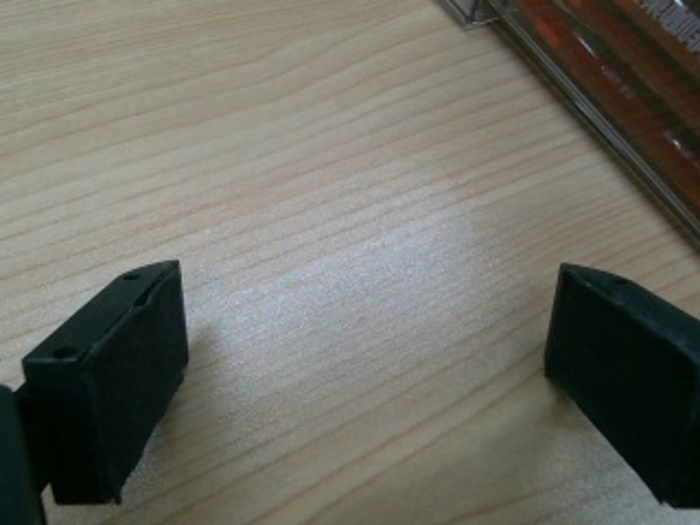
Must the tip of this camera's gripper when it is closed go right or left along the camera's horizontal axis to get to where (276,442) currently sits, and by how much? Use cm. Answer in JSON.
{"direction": "left", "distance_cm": 2.0}

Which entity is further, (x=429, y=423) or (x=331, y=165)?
(x=331, y=165)

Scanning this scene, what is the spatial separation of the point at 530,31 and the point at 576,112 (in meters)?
0.036

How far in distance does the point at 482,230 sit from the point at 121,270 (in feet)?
0.333

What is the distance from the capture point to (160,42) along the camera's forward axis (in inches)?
6.67

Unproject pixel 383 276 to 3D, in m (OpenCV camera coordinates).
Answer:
(0.009, 0.004, 0.129)

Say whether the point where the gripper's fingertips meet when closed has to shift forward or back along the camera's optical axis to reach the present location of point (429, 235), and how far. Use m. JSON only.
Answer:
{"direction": "forward", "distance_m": 0.024}

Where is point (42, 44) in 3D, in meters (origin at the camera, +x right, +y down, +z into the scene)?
(-0.113, -0.080, 0.166)

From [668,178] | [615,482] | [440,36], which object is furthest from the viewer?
[440,36]

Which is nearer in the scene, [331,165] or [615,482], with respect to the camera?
[615,482]

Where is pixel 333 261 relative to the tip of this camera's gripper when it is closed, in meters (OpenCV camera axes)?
(-0.008, -0.007, 0.018)

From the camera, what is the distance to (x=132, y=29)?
0.565ft

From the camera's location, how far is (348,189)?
5.62 inches

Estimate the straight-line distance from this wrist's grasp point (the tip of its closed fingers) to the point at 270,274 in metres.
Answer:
0.029

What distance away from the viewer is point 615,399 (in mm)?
80

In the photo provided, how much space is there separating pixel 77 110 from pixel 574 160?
163mm

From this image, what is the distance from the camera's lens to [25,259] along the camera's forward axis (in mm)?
124

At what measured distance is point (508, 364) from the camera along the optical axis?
12.0cm

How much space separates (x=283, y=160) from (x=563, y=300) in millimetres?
90

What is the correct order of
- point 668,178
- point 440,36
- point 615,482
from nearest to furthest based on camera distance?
point 615,482 → point 668,178 → point 440,36

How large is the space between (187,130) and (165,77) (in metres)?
0.027

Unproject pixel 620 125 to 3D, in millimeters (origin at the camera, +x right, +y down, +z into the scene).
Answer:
(85, -43, 155)

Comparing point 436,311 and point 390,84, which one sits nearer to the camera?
point 436,311

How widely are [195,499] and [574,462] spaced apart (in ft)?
0.278

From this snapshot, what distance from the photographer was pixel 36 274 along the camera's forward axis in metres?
0.123

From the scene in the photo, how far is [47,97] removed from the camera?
0.154m

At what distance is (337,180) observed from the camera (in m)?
0.144
